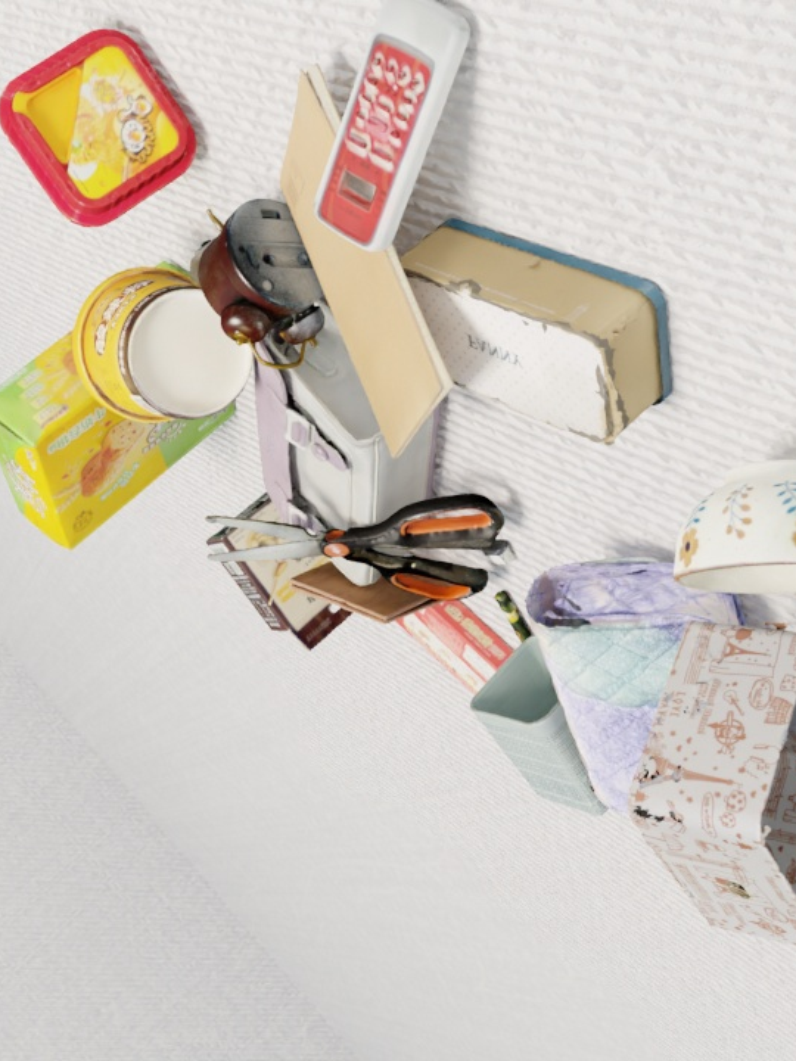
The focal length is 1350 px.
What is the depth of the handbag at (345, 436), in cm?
103.5
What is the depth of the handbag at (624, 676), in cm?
91.0
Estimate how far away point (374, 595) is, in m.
1.098
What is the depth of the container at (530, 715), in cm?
105.8
